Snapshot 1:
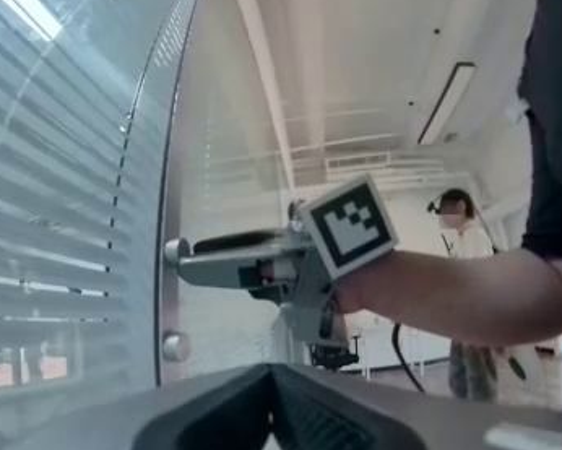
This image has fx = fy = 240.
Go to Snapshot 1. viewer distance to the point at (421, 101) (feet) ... 9.2
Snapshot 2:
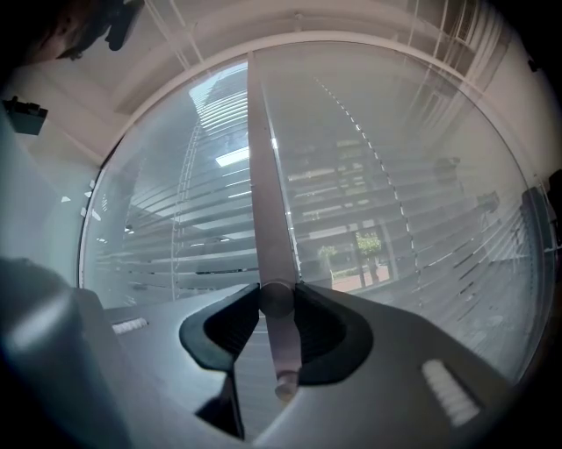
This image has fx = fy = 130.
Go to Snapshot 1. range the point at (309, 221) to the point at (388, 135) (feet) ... 12.5
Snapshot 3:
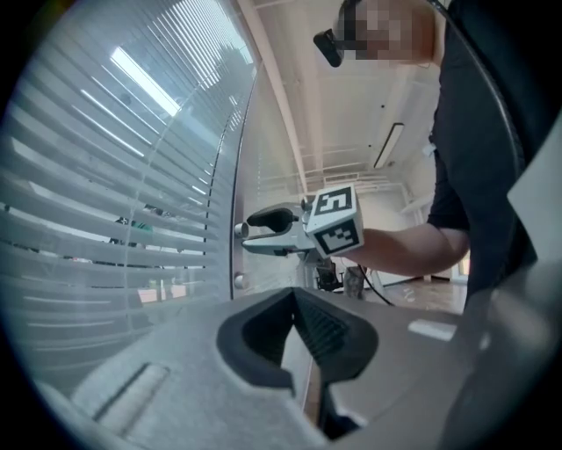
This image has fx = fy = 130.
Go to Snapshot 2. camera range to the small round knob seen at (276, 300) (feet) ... 0.3
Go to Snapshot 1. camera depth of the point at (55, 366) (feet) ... 0.4
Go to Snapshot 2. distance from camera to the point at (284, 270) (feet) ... 0.4
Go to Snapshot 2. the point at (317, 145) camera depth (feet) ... 0.6
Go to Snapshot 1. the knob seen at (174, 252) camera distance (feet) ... 0.7
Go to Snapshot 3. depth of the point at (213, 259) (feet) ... 0.7
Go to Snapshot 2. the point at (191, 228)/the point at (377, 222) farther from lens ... point at (191, 228)
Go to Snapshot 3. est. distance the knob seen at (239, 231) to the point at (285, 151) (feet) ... 3.4
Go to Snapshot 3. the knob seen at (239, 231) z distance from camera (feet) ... 0.8
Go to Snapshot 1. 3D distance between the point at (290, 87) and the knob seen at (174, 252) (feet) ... 9.8
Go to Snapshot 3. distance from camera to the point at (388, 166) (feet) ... 8.5
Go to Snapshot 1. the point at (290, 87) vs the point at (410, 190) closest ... point at (290, 87)
